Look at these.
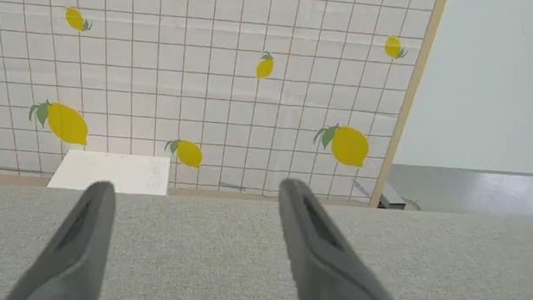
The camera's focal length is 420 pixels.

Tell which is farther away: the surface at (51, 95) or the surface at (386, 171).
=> the surface at (386, 171)
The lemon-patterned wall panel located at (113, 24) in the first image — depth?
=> 0.751 m
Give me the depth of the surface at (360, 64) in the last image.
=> 0.867 m
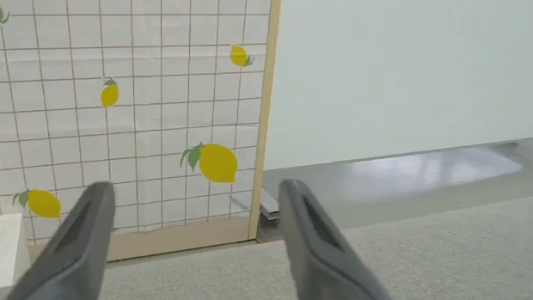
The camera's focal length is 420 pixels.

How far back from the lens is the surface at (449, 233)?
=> 0.384 m
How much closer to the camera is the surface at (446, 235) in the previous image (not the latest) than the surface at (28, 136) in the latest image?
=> 0.261 m
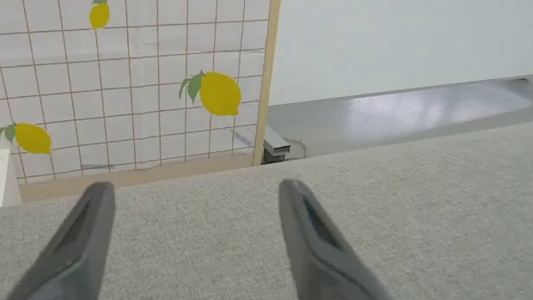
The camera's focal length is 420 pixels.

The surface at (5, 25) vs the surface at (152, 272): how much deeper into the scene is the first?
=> 0.383 m
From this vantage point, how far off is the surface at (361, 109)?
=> 1.303 m
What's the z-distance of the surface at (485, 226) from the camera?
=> 0.238 m
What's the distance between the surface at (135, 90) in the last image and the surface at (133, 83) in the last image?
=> 0.013 m
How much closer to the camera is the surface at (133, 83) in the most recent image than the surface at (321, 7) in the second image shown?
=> 0.327 m
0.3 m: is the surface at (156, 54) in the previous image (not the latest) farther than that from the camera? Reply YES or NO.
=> YES
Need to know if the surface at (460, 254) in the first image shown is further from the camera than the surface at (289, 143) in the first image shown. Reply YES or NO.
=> NO
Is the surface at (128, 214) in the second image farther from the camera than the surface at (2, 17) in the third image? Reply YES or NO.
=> YES
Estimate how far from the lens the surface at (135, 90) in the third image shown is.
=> 0.701 m
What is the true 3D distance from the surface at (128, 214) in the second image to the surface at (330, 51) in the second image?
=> 0.623 m
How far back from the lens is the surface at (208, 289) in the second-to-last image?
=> 0.276 m
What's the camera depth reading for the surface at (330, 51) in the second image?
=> 1.079 m
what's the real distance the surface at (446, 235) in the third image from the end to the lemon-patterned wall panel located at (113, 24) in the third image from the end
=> 0.640 m
